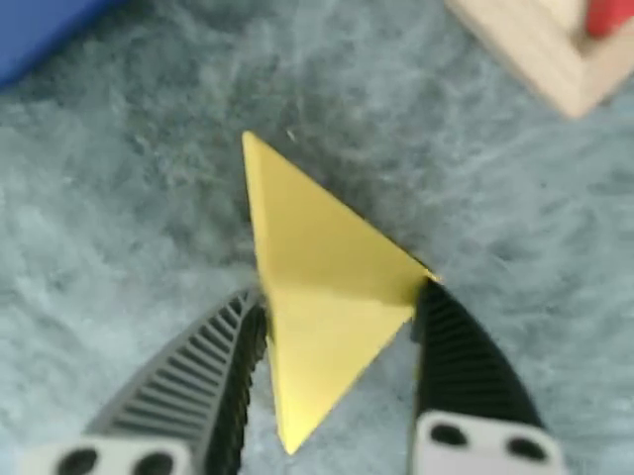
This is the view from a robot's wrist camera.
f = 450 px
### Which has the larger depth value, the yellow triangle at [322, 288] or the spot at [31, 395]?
The spot at [31, 395].

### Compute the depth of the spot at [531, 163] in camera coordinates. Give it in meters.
0.113m.

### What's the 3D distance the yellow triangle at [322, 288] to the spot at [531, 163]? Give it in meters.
0.062m.

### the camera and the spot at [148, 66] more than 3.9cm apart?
Yes.

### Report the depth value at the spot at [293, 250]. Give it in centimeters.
11.3cm.

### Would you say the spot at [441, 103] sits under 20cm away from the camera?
Yes.

